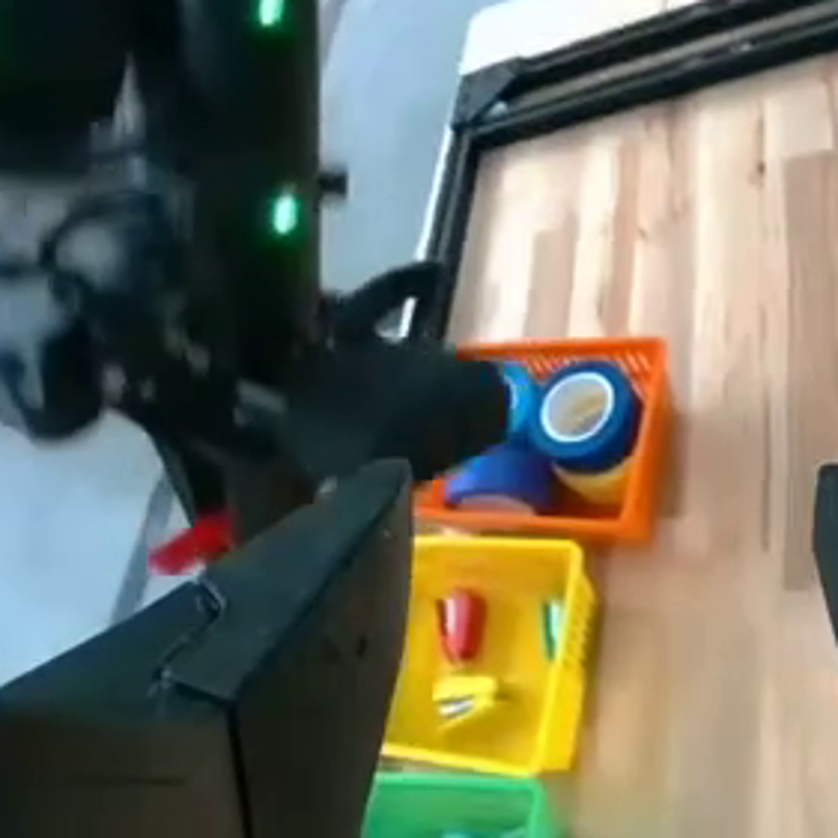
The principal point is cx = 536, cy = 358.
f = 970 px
**Question:** What is the position of the blue tape roll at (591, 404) expressed in the camera frame? Axes: x right, y forward, z up. Answer in cm.
**Answer:** (3.2, 53.9, -2.6)

